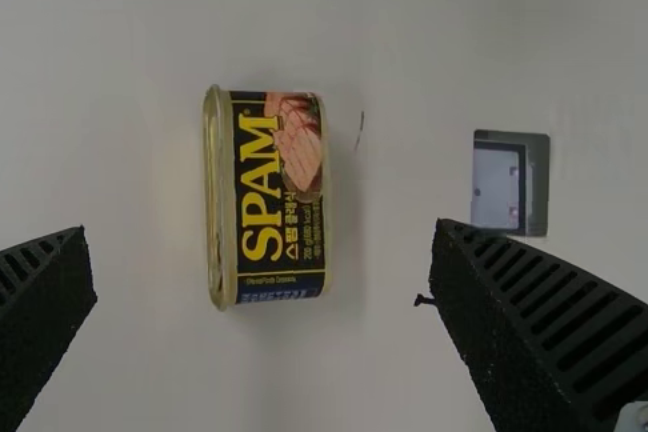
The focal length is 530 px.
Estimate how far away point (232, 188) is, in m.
0.23
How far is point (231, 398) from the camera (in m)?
0.28
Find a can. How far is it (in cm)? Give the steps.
Position in the image: (268, 204)
Edges: (264, 92), (271, 300)
Size in the image = sqrt((271 - 264)**2 + (300 - 92)**2) = 208 px
True size ~ 9.2 cm
Depth = focal length * true size / size in the image = 530 * 9.2 / 208 = 23.4 cm
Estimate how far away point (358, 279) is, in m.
0.29
